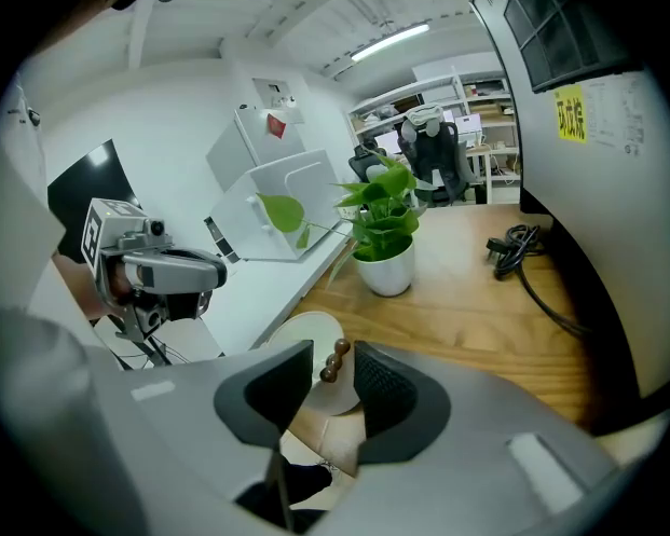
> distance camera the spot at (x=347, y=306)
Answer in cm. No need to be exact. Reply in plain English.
Somewhere near 28 centimeters.
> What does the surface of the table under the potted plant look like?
It has a light brown wood grain pattern.
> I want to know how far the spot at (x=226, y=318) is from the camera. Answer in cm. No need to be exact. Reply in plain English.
Roughly 35 centimeters from the viewpoint.
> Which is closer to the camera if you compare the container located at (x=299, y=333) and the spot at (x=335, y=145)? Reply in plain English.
The container located at (x=299, y=333) is the nearer one.
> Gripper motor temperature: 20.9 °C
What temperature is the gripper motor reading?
20.9 °C
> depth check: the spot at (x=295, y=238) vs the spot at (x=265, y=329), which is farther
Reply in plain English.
The spot at (x=295, y=238) lies farther out.
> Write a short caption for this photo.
A gripper reaches toward brown round objects on a pale plate at the edge of a desk with a potted plant.
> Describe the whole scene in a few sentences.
A gripper's open jaws face a pale round plate holding small brown balls, at the edge of a wooden table. A leafy green plant in a white pot and a coiled black cable sit on the table, and a second gripper-like device is held on the left. Behind them are white cabinets, a black office chair and shelves in a bright room.
